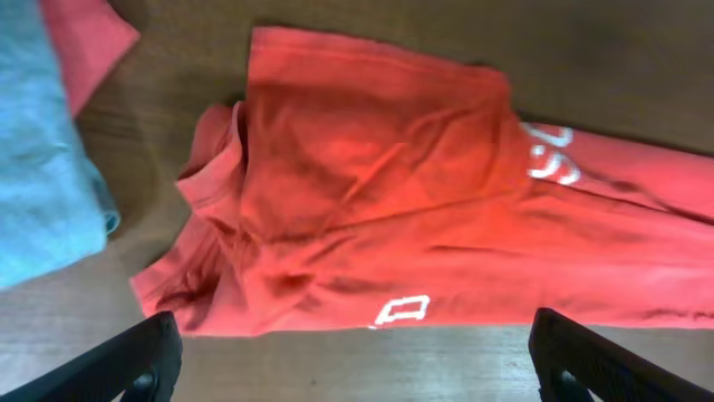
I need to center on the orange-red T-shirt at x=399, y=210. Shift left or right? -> right
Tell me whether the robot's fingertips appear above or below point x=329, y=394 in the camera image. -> above
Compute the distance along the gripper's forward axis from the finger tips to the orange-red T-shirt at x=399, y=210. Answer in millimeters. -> 148 millimeters
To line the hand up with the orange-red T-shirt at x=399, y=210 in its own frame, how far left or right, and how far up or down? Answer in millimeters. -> 28 millimeters to the right / 41 millimeters down
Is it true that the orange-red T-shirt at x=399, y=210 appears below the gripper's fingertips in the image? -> no
